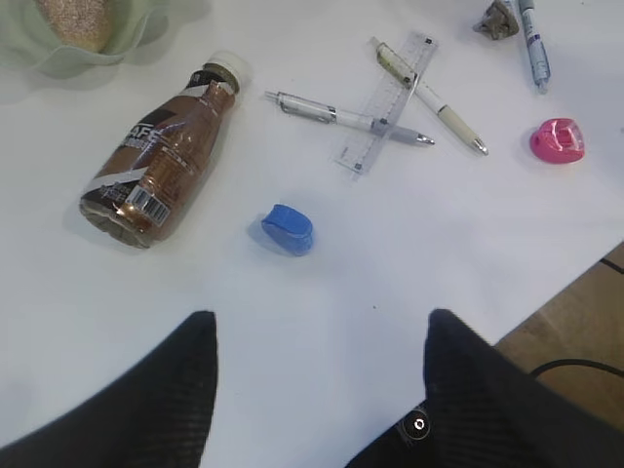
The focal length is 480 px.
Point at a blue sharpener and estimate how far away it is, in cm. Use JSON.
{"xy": [288, 228], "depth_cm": 33.1}
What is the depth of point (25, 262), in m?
0.341
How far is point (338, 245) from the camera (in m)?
0.368
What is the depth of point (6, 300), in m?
0.330
